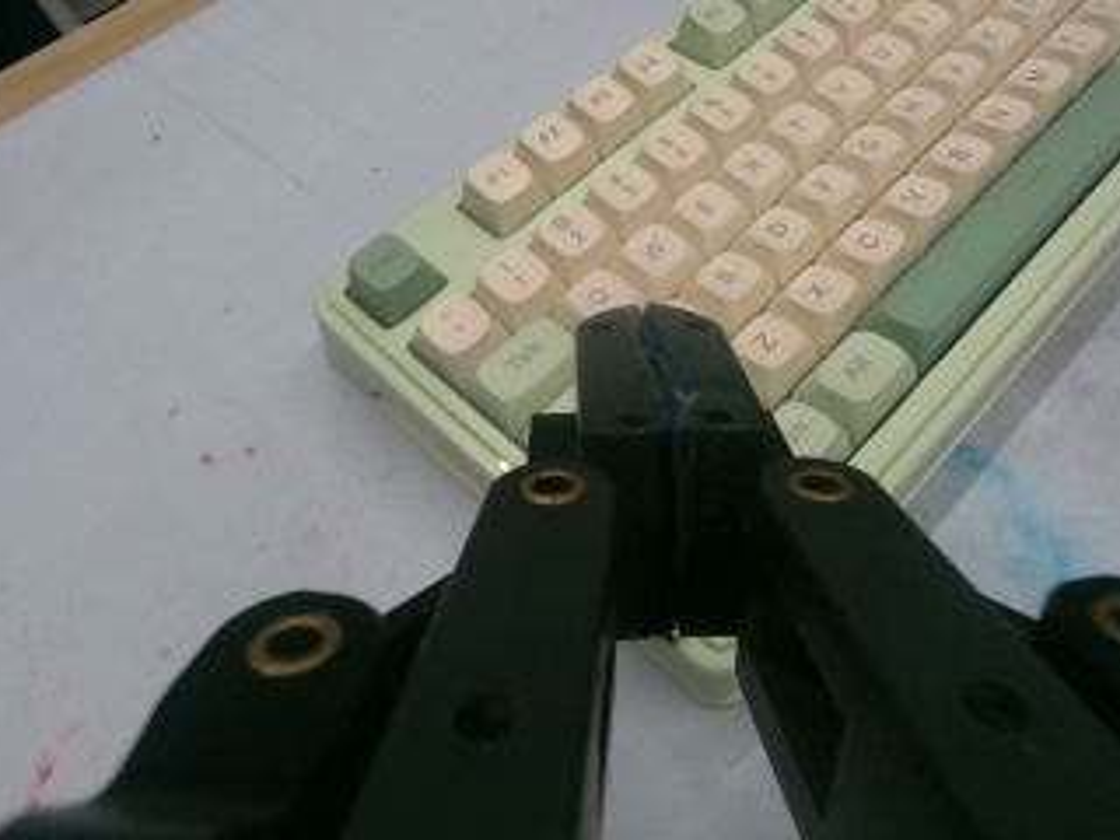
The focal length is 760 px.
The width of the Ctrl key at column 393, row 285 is 0.020 m.
